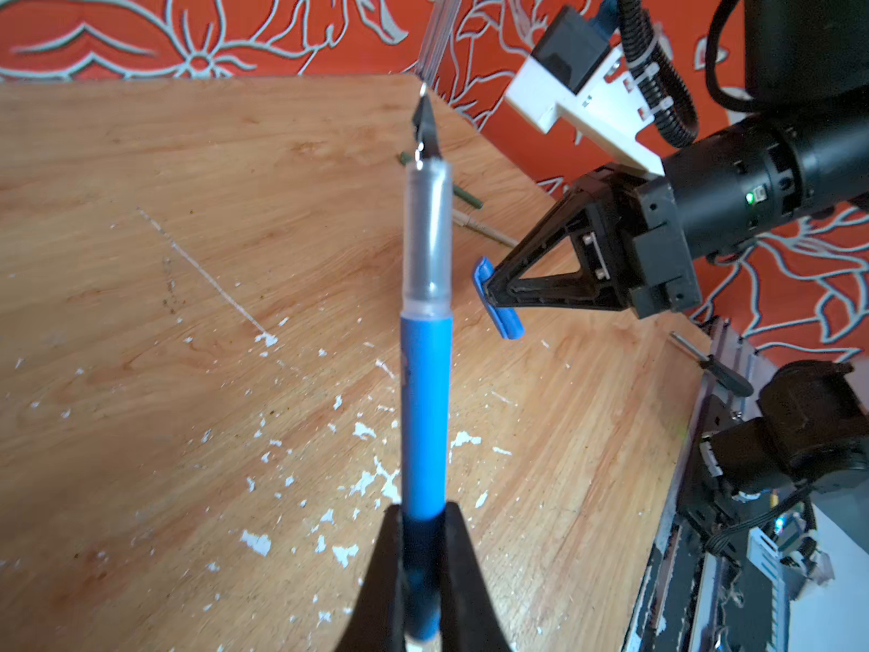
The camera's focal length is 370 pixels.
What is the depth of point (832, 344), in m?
0.56
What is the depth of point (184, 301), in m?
0.30
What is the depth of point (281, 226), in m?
0.39
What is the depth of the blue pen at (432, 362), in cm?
8.5
